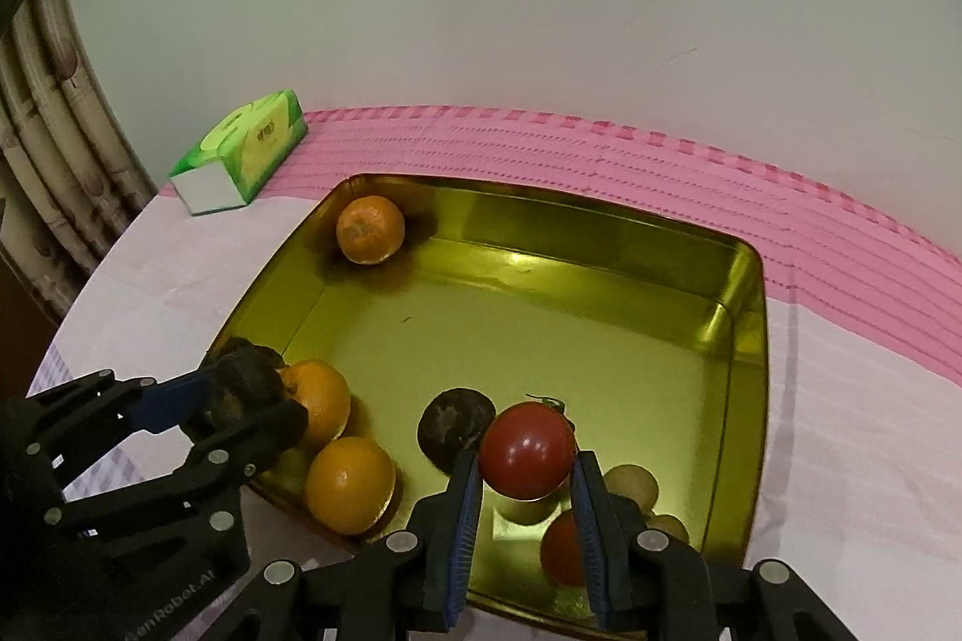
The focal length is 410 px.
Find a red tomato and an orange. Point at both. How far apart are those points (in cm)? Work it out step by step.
Red tomato: pixel (527, 449), depth ≈ 11.0 cm
Orange: pixel (371, 229), depth ≈ 21.7 cm
Difference across the image ≈ 13.2 cm
Depth difference = 21.7 − 11.0 = 10.7 cm
Straight-line distance = √(difference across the image² + depth difference²) = √(13.2² + 10.7²) = 17.0 cm
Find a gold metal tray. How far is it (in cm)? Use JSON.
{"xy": [747, 331], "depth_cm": 16.8}
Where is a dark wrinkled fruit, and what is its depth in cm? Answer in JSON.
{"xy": [242, 381], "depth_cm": 12.8}
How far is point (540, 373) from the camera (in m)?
0.20
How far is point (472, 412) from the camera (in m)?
0.16
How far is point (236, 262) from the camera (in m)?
0.26
